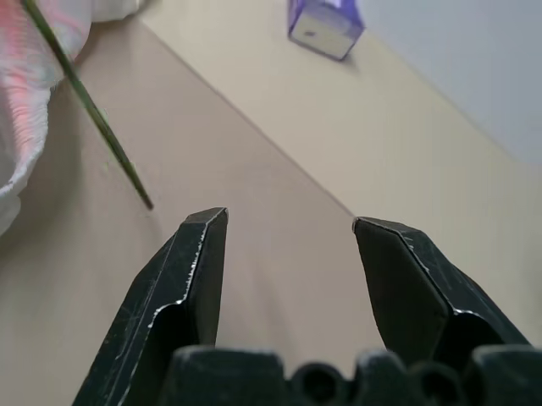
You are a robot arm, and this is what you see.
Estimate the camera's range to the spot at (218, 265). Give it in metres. approximately 0.09 metres
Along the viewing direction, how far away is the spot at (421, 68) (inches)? approximately 23 inches
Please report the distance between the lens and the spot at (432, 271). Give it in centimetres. approximately 6 centimetres
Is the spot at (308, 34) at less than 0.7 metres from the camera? yes
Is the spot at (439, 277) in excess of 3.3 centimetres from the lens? yes
